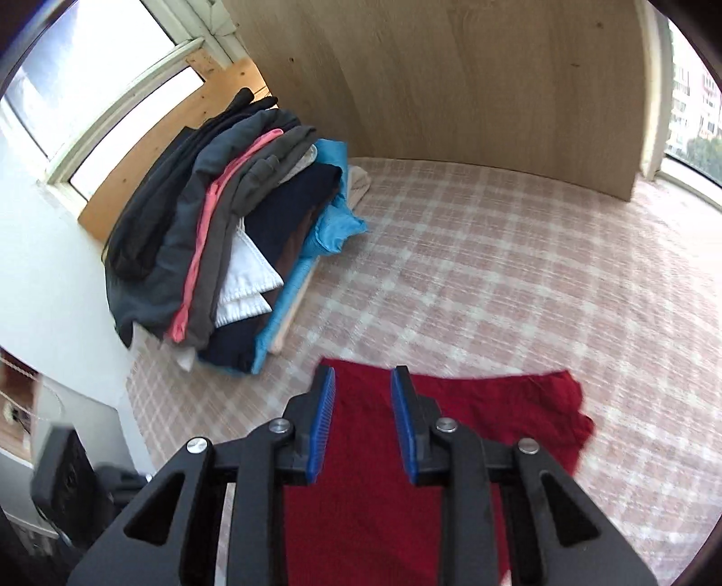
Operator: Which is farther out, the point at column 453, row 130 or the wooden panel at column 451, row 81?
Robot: point at column 453, row 130
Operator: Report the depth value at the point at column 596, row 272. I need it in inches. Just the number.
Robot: 7.3
